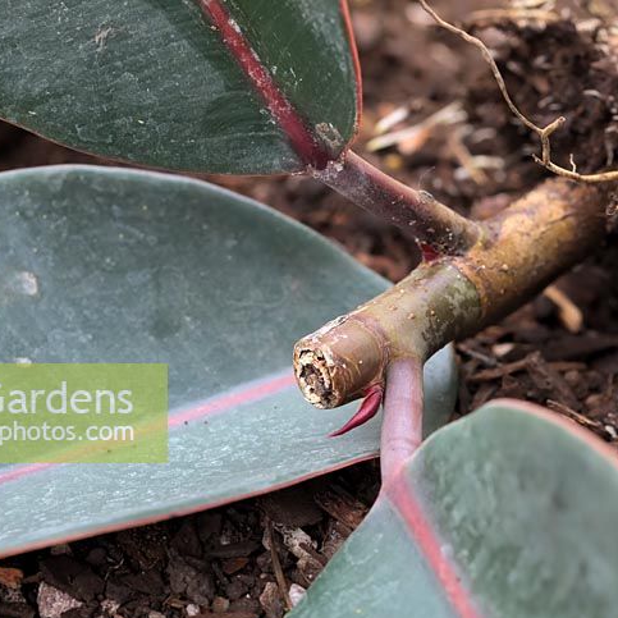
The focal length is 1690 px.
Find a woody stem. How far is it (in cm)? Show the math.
Position in the image: (453, 293)
Endpoints: (300, 388), (604, 198)
Size in the image = sqrt((604 - 300)^2 + (388 - 198)^2) = 358 px
Physical size ≈ 7.4 cm
Depth = focal length * physical size / size in the image = 1690 * 7.4 / 358 = 34.9 cm
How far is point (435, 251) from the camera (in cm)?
35.3
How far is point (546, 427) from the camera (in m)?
0.265
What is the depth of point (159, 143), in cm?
32.5
